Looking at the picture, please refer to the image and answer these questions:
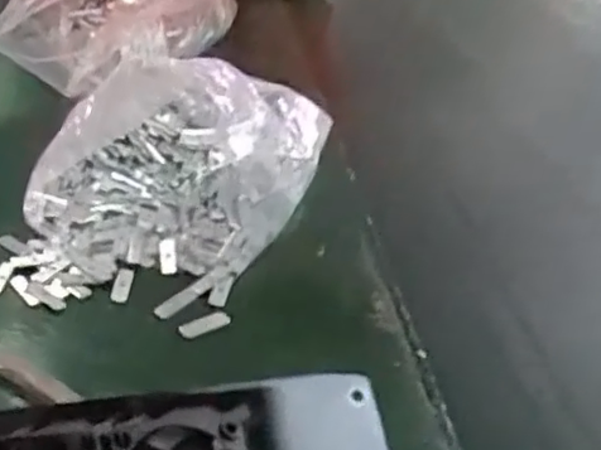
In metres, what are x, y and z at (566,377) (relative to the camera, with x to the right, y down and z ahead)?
(0.408, 0.248, 1.320)

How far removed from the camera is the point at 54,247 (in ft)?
1.326

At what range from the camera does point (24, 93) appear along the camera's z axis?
0.554m

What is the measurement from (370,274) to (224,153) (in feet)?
0.428

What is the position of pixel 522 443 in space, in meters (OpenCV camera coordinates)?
(0.354, 0.366, 1.348)

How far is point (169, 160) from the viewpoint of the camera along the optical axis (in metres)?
0.473

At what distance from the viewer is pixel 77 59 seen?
21.26 inches

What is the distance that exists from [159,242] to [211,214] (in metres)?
0.044

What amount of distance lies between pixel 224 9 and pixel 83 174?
0.246 meters

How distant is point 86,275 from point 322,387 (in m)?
0.215

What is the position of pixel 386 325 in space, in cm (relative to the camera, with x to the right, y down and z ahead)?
(4.0, 5.0, 38.9)

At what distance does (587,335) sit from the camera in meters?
1.272

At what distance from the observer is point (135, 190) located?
1.491ft

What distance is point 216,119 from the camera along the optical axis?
487 mm

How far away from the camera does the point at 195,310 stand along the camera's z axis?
379mm

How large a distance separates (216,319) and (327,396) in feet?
0.578

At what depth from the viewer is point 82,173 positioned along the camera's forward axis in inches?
17.80

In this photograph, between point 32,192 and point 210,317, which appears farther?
point 32,192

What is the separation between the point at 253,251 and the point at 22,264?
0.126 m
